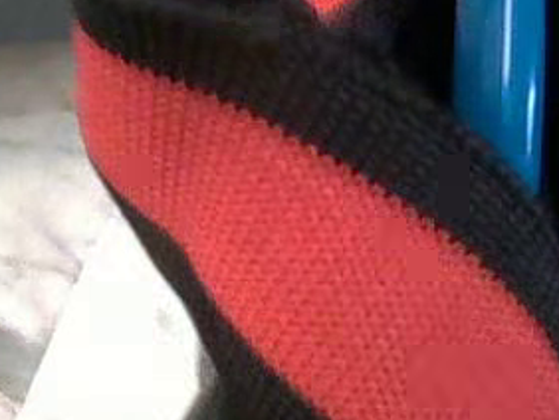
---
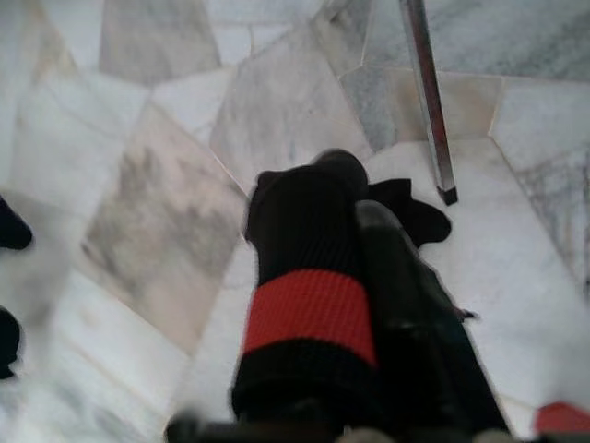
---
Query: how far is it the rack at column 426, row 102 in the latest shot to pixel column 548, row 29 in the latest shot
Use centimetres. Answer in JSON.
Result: {"result_cm": 38.1}
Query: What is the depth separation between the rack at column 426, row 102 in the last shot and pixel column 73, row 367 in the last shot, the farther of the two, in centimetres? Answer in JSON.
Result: {"result_cm": 22.8}
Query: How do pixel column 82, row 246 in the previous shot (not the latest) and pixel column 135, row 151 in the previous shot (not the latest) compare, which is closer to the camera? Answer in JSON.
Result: {"result": "pixel column 135, row 151 in the previous shot (not the latest)"}
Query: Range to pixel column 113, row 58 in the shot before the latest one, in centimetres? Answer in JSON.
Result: {"result_cm": 6.0}
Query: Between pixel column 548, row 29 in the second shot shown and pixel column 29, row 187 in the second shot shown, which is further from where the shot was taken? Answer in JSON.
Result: {"result": "pixel column 29, row 187 in the second shot shown"}
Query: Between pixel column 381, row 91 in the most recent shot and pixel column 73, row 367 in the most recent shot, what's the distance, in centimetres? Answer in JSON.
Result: {"result_cm": 83.6}
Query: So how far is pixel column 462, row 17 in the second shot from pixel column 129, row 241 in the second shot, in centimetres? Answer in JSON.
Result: {"result_cm": 81.6}
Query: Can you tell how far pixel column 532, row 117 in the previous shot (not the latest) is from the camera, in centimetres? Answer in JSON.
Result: {"result_cm": 7.3}
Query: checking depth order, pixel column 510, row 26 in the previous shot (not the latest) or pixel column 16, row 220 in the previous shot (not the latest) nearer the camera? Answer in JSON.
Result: {"result": "pixel column 510, row 26 in the previous shot (not the latest)"}
